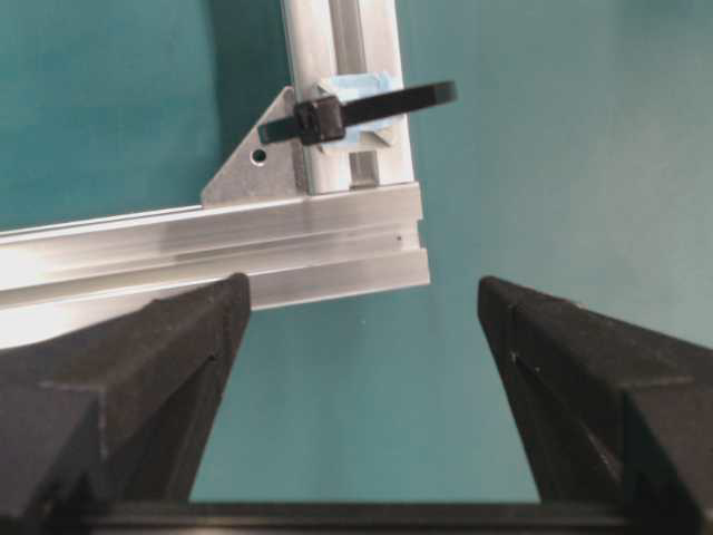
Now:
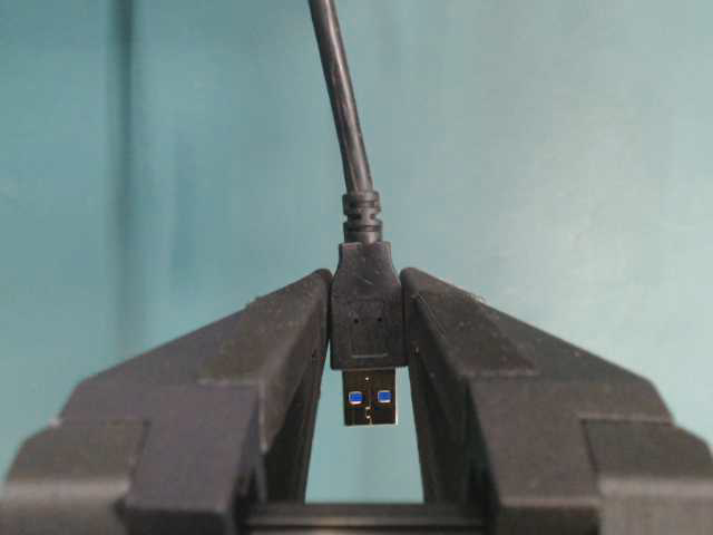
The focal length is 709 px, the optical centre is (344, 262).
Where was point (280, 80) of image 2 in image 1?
[331, 387]
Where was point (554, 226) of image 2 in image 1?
hidden
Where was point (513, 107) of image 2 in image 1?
hidden
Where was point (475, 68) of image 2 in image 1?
hidden
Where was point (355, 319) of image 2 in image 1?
out of view
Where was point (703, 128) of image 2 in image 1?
out of view
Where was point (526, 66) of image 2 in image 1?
hidden
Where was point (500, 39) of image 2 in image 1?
hidden
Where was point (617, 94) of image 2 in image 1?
hidden
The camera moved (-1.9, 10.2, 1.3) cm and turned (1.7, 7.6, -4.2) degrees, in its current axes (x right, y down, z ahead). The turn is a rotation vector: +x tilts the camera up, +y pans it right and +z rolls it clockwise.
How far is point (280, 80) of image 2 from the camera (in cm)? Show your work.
Match in image 1: (331, 387)
Lens distortion: small
With the camera's turn undone = (331, 387) rotated by (-1.7, -7.6, 4.2) degrees = (226, 406)
Parallax in y = 406 - 80 = 326 px
Pixels from centre = 406 - 262 = 144 px
Depth = (focal length · move down - pixels from centre · move ahead) / parallax = (709 · 10.2 - 144 · 1.3) / 326 = (7231.8 - 187.2) / 326 = 7044.6 / 326 = 21.6 cm
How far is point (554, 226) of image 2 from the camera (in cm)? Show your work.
Match in image 1: hidden, so can't triangulate
Depth ≈ 24.7 cm
